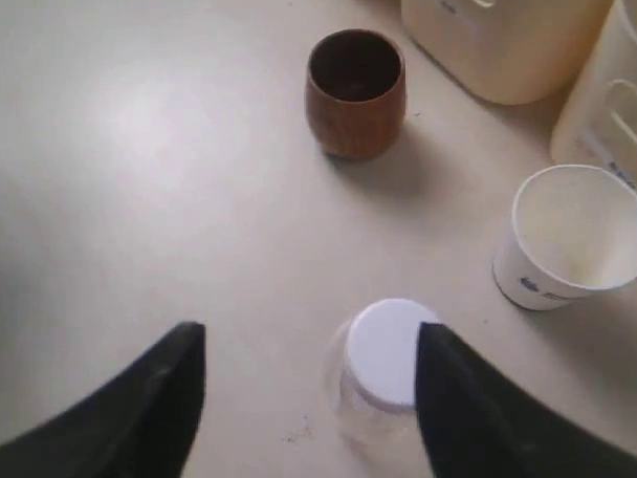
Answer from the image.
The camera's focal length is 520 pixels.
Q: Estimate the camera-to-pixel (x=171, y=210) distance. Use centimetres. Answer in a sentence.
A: The distance from the camera to pixel (x=171, y=210) is 39.7 centimetres.
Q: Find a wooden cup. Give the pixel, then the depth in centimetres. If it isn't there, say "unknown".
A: (x=356, y=92), 39.7 centimetres
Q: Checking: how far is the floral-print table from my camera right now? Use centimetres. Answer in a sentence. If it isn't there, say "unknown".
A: unknown
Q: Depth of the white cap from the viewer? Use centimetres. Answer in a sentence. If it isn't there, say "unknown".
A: Along the camera's viewing axis, the white cap is 19.2 centimetres out.
